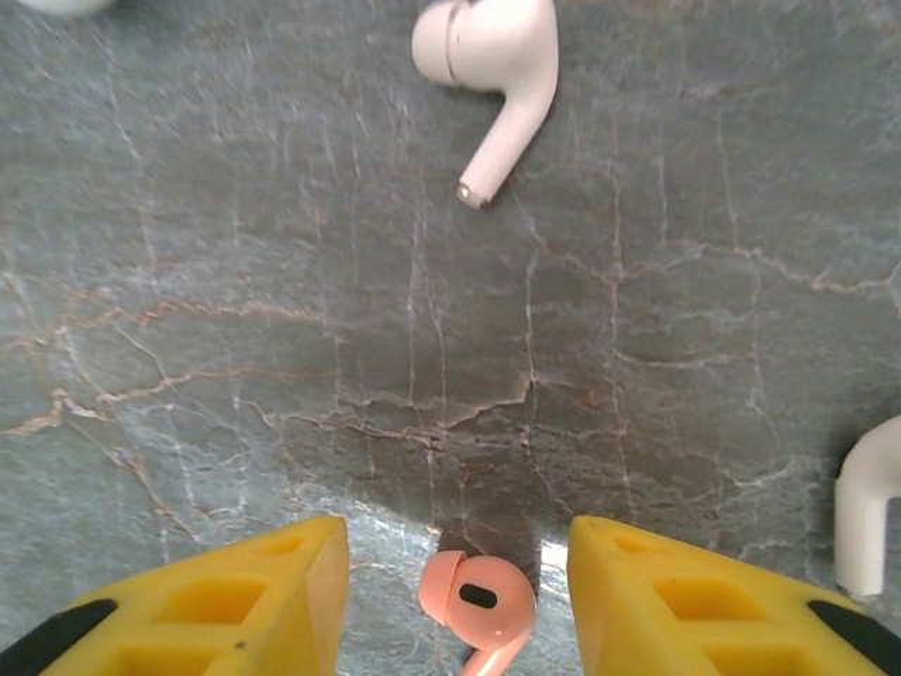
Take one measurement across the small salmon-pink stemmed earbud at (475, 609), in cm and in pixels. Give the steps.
Physical span ≈ 1.7 cm
Endpoints: (447, 626), (528, 580)
Span in pixels = sqrt((528 - 447)^2 + (626 - 580)^2) = 93 px
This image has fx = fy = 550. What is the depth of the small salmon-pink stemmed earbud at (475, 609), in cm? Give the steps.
Distance from the camera = focal length * physical span / span in pixels = 550 * 1.7 / 93 = 10.1 cm
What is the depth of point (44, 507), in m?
0.131
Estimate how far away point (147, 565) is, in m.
0.126
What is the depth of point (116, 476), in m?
0.124
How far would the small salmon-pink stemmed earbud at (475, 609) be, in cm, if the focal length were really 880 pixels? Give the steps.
Distance from the camera = focal length * physical span / span in pixels = 880 * 1.7 / 93 = 16.1 cm
